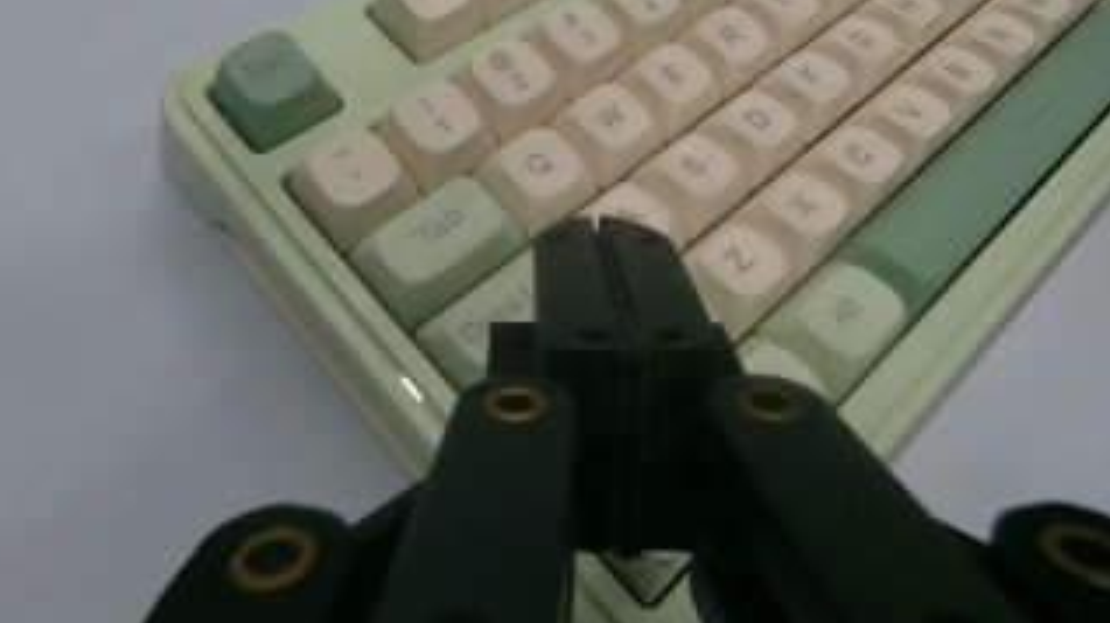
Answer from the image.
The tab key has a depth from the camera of 13.1cm.
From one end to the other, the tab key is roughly 2.6cm.
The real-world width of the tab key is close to 1.7cm.
